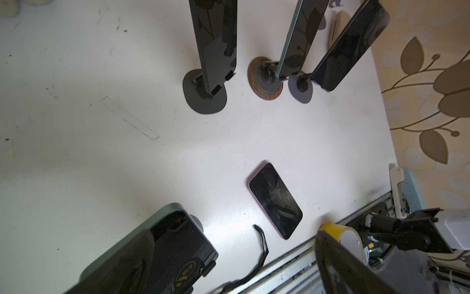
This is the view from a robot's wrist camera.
- How far is the phone seen at [265, 184] laterally from where the fingertips are? Answer in a sentence.
- In the left-right direction, the phone seen at [265, 184] is displaced from the claw by 2.4 in right.
- After going 4 in forward, am I still short of the phone seen at [265, 184]?
- Yes.
